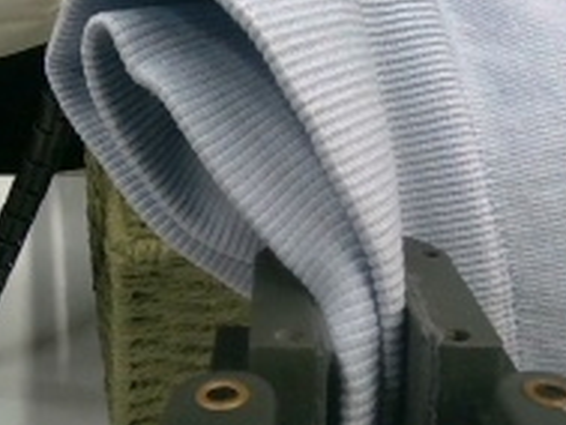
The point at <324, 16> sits 4in from the camera.
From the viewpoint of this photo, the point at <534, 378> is 3in away.
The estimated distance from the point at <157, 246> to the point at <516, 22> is 5in.
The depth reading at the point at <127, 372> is 9in.
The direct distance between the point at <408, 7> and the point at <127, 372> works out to 7in.
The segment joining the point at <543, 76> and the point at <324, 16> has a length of 2in.
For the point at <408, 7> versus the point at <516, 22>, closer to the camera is the point at <408, 7>.
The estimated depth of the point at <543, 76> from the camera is 5in.
